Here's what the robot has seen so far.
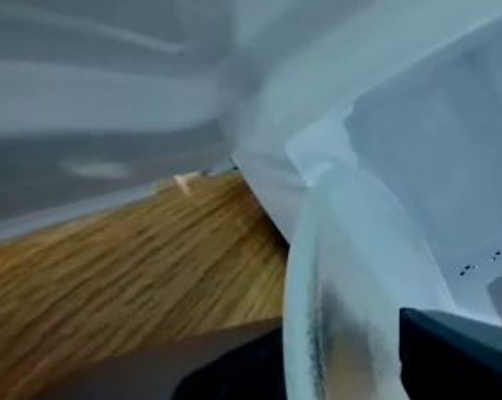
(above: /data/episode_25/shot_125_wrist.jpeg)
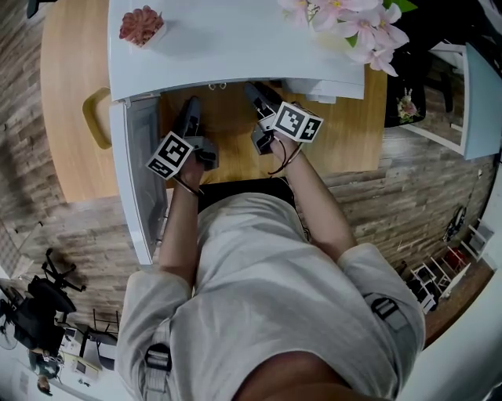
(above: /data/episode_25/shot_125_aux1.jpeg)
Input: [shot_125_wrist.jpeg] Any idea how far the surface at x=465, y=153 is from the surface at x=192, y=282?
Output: about 33.4 centimetres
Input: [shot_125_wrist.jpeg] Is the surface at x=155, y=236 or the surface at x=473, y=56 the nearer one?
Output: the surface at x=155, y=236
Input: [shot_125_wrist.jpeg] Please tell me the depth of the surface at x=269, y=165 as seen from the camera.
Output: about 12.2 centimetres
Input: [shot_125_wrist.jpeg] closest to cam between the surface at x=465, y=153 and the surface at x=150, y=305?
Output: the surface at x=150, y=305
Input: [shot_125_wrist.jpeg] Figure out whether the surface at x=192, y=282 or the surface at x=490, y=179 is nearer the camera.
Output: the surface at x=192, y=282
